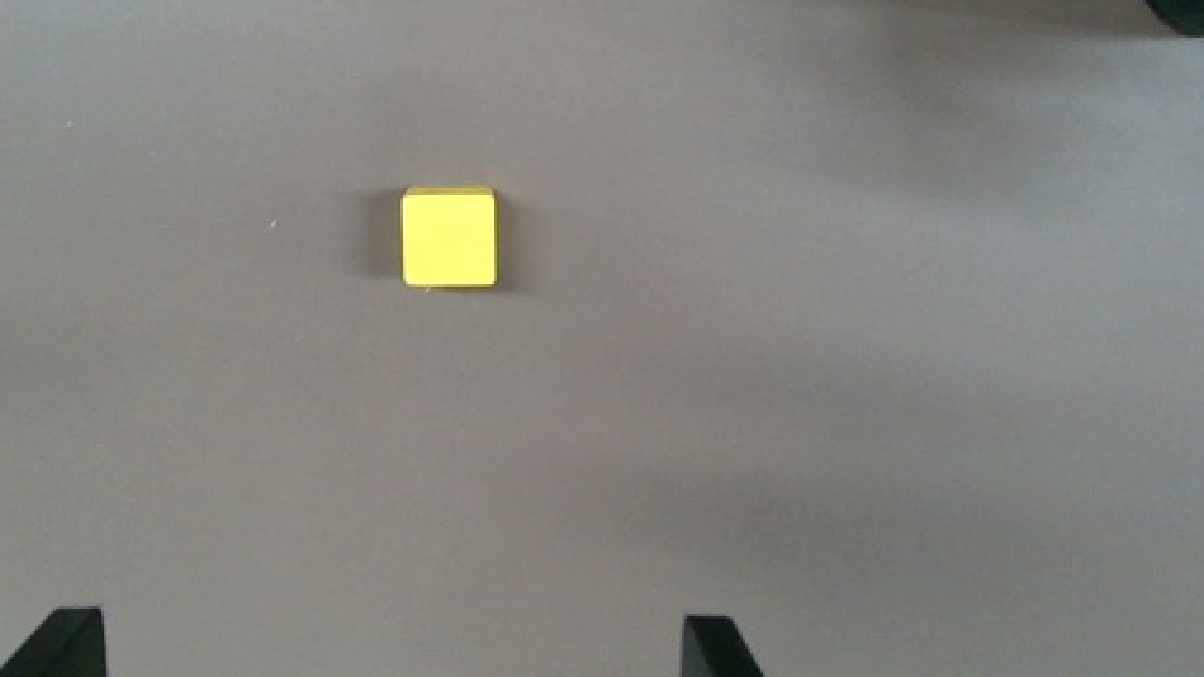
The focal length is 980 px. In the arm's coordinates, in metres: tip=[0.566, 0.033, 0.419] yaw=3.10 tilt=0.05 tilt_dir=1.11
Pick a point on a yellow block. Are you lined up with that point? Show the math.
Yellow block: pixel (447, 221)
Spot straight below the gripper: (456, 280)
Offset right in the image ≈ -0.003 m
Offset up in the image ≈ 0.032 m
Image right, in the arm's axes = (cos(yaw), sin(yaw)) = (cos(3.10), sin(3.10)) = (-0.999, 0.042)
Image up, in the arm's axes = (-sin(yaw), cos(yaw)) = (-0.042, -0.999)
Move = offset right × image right + offset up × image up = -0.003 × (-0.999, 0.042) + 0.032 × (-0.042, -0.999) = (0.002, -0.032) m
Goal = tip + move = (0.566, 0.033) + (0.002, -0.032) = (0.568, 0.001) m
Length of the move = √(0.002² + (-0.032)²) = 0.032 m
Lined up (within 0.02 m)? 0.032 ≥ 0.02, so no
